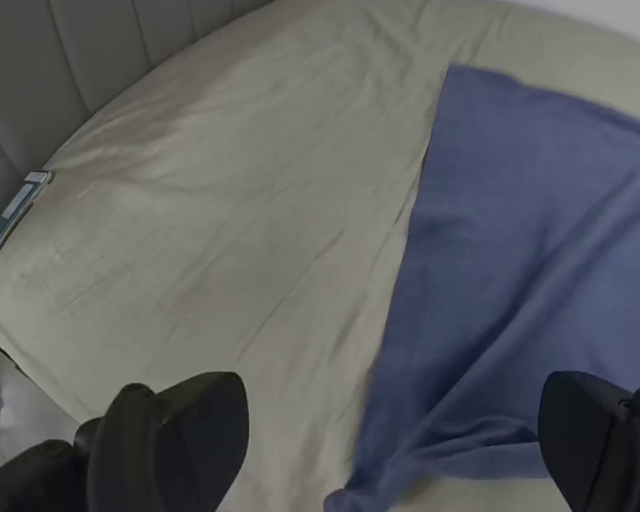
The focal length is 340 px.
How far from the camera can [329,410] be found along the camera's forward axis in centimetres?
18.5

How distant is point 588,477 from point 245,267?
0.769ft

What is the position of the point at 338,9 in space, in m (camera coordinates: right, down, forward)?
(0.017, -0.551, 0.646)

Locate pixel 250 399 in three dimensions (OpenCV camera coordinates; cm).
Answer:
(-4.3, 8.5, 19.4)

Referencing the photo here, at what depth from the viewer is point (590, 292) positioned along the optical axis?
0.658ft

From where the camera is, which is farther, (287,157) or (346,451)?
(287,157)

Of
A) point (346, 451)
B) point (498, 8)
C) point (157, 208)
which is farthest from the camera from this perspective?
point (498, 8)

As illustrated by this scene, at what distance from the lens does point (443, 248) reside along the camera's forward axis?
242 millimetres

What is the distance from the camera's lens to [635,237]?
21.9 centimetres

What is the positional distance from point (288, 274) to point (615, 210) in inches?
11.86

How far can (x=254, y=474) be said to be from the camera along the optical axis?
0.549ft

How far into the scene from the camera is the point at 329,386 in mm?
193

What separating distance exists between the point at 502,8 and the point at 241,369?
0.985 m

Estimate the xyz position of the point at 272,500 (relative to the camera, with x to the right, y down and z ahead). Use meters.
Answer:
(-0.032, 0.132, 0.158)

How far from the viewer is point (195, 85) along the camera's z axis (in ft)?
1.537

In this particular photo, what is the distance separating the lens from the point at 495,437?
0.154m

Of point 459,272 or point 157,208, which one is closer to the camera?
point 459,272

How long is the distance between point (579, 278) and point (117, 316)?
354 mm

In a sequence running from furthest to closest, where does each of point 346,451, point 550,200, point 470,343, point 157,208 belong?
point 157,208 → point 550,200 → point 470,343 → point 346,451

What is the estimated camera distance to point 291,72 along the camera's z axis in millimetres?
446

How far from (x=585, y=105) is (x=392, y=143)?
306mm

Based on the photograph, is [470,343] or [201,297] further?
[201,297]

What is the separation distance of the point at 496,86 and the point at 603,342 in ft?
1.169
